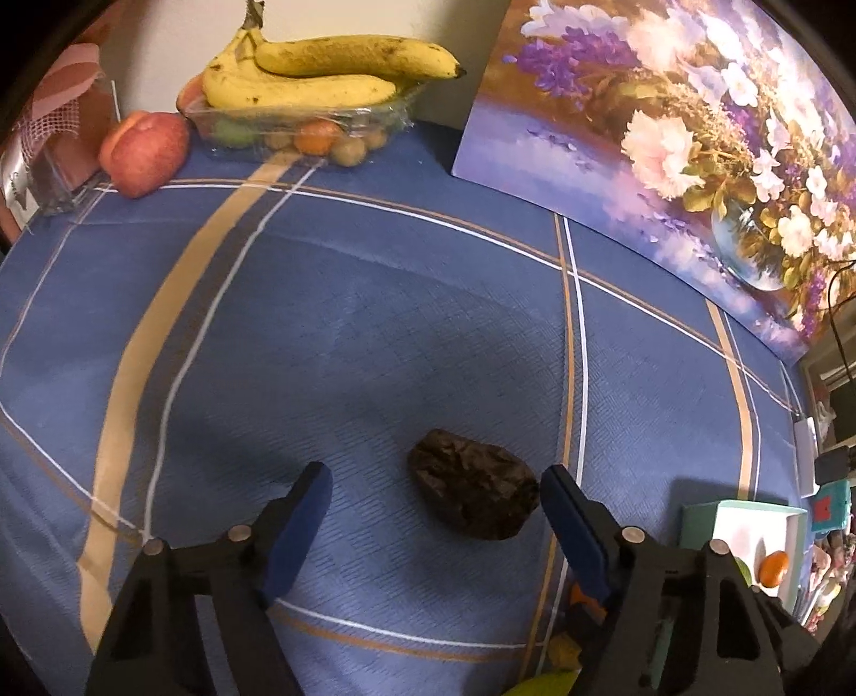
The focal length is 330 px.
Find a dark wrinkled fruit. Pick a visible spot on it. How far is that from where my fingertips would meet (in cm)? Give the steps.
Where the fingertips would meet: pixel (432, 461), depth ≈ 13.1 cm
Dark wrinkled fruit: pixel (474, 484), depth ≈ 11.8 cm
Forward = object depth - fingertip depth = 11.8 - 13.1 = -1.3 cm
Right of the fingertips ≈ 1.6 cm
Down from the fingertips ≈ 0.6 cm
Distance = √(forward² + right² + down²) = √((-1.3)² + 1.6² + 0.6²) = 2.1 cm
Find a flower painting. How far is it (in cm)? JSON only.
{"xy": [595, 121], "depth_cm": 16.3}
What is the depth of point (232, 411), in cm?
12.7
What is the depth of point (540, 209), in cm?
23.0
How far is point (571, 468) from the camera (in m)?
0.151
